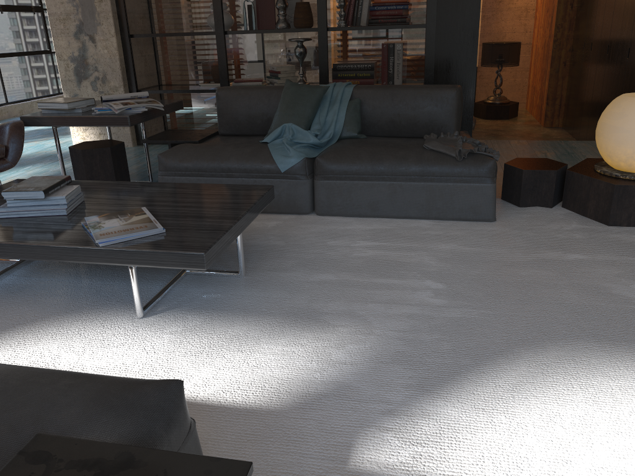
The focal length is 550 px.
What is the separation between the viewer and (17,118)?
7.63 m

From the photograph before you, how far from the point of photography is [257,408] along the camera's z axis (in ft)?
5.37

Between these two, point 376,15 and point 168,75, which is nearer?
point 376,15

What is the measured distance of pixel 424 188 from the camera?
10.1ft

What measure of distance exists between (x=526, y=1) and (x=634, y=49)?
4686mm

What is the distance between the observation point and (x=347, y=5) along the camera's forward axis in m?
4.92

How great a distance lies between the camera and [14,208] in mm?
2424

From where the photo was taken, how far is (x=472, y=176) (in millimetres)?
3010

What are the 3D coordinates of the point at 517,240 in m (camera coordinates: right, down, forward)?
(1.02, 0.01, 2.80)

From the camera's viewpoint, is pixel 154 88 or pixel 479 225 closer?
pixel 479 225

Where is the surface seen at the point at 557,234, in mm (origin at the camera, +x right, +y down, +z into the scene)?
(1250, -18, 2862)

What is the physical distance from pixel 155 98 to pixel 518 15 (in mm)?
6666

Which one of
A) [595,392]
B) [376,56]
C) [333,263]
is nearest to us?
[595,392]

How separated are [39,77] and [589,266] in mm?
8410

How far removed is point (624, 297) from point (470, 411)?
1030 millimetres

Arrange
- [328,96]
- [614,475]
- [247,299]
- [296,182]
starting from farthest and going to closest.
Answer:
[328,96] > [296,182] > [247,299] > [614,475]

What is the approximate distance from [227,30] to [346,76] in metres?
1.27

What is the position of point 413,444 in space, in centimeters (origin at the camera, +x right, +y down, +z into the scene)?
(26, 55, 148)

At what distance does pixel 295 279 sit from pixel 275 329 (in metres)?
0.42

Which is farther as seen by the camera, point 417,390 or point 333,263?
point 333,263

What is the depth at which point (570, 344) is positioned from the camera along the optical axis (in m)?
1.90

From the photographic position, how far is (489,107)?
29.1 feet

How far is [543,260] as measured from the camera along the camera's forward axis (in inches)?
101
